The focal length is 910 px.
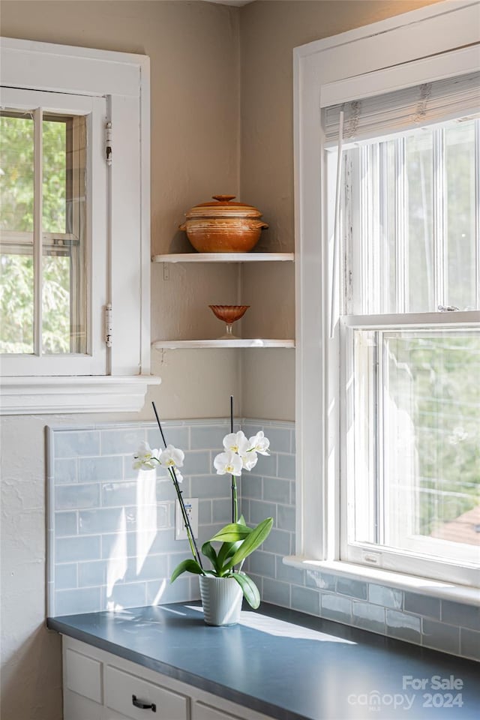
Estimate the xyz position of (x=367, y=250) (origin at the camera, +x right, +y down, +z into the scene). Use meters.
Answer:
(0.38, -0.33, 2.77)

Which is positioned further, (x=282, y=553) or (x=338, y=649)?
(x=282, y=553)

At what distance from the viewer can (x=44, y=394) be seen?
280 centimetres

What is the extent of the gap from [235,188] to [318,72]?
548mm

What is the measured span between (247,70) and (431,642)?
196 cm

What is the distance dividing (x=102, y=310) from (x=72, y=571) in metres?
0.83

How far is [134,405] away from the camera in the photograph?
298 cm

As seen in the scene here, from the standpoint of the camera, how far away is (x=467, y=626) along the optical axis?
239cm

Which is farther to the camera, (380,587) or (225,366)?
(225,366)

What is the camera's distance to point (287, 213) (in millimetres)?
3000

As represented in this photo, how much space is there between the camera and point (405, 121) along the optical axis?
8.25 ft

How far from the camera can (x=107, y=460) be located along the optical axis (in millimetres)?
2939

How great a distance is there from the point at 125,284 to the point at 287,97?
80cm

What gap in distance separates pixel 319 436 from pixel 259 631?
0.61m

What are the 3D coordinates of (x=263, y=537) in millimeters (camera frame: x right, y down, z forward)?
(72, 538, 2775)

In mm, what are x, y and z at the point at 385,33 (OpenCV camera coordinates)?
(410, -923, 2586)

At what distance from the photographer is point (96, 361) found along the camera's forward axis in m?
2.90

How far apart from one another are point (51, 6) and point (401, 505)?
1863 mm

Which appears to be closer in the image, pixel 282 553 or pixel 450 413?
pixel 450 413

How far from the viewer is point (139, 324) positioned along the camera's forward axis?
2.98 m

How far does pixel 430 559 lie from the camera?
2.52 metres
